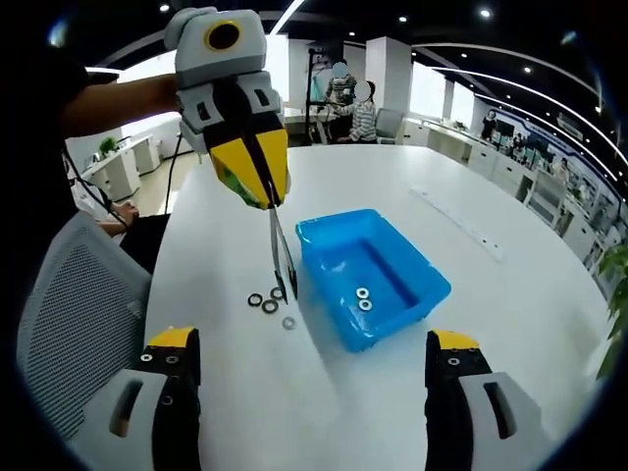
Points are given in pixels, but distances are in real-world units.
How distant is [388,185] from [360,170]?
115mm

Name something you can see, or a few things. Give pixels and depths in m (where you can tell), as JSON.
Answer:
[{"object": "loose washers", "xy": [269, 305], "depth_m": 0.226}, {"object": "tweezers", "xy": [276, 251]}, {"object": "blue container", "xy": [348, 256], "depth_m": 0.291}]

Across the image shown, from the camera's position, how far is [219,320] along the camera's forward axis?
0.672ft

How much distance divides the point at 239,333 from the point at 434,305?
7.87 inches

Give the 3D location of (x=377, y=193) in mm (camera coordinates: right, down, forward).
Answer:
(142, -106, 453)

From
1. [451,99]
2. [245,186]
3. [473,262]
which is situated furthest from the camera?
[451,99]

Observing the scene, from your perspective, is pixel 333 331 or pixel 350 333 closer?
pixel 350 333

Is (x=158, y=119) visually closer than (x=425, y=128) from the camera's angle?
No

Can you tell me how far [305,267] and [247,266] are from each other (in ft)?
0.261

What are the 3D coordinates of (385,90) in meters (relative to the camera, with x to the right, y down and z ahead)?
(1.352, -2.892, 3.091)

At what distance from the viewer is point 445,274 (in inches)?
10.43

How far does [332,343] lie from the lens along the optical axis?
19.2cm

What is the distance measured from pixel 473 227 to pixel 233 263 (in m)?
0.484

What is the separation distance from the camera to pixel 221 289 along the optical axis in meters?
0.238

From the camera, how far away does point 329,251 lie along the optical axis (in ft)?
0.970

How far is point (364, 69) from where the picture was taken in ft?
10.441

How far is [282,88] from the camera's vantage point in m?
3.252

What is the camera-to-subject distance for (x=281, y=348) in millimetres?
186
